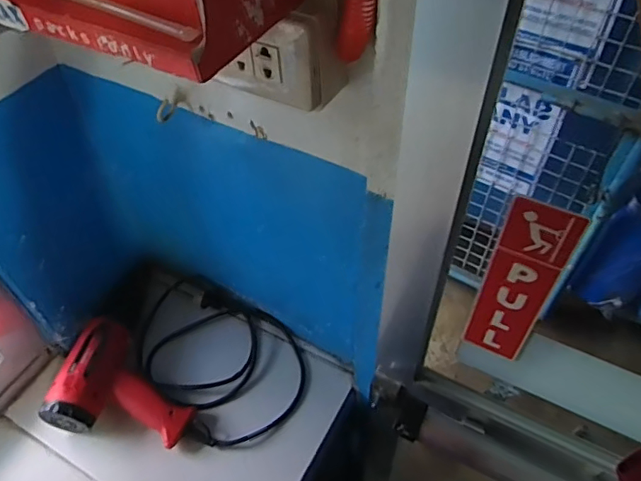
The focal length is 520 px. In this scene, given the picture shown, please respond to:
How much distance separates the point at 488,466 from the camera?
51.6 centimetres

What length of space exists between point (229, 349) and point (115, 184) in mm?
292

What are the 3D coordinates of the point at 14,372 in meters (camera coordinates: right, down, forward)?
(-0.434, 0.187, 0.733)

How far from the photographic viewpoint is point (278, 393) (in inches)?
29.12

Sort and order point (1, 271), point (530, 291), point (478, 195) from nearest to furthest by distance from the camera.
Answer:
point (530, 291) < point (1, 271) < point (478, 195)

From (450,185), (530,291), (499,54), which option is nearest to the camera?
(499,54)

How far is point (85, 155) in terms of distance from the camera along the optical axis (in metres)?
0.676

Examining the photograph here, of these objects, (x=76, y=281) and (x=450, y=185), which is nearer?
(x=450, y=185)

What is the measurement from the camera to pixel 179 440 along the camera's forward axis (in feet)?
2.262

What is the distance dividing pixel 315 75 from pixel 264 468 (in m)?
0.527

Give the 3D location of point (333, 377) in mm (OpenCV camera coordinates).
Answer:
(19, 199, 753)

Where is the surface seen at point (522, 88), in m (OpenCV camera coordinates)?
(0.492, -0.372, 1.262)

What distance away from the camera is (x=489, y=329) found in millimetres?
466

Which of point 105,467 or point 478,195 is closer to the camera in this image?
point 105,467

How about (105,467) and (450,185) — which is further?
(105,467)

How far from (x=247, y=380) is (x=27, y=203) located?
37.4 centimetres

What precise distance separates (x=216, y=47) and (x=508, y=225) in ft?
0.750

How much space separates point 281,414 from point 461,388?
0.267 m

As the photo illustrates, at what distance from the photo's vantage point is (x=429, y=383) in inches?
22.86

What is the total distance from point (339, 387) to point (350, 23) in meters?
0.540

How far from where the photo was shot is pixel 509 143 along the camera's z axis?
136.3 cm

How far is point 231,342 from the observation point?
0.795 metres

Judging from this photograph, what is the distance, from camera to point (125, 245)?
2.611 ft
